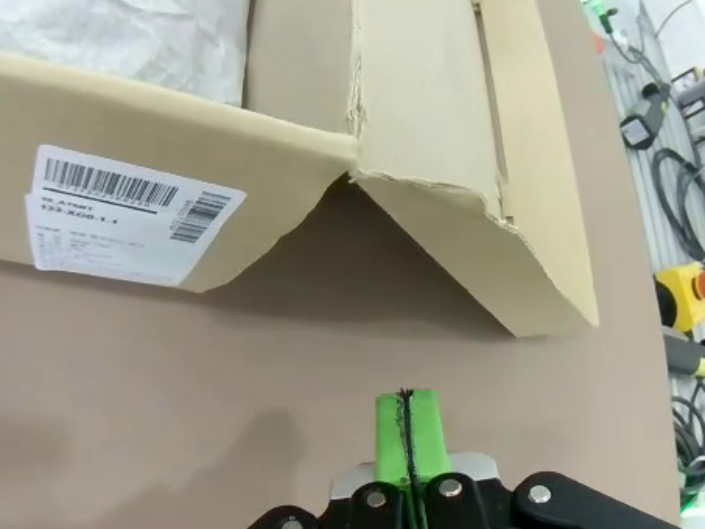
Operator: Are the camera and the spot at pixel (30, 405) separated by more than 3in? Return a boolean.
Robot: true
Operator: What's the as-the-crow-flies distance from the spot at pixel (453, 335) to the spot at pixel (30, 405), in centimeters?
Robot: 19.6cm
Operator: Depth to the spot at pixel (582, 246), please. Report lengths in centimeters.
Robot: 29.9cm
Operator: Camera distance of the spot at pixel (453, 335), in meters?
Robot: 0.277m
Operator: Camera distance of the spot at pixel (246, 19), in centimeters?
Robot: 21.6cm
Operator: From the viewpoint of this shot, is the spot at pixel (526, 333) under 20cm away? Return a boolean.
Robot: false
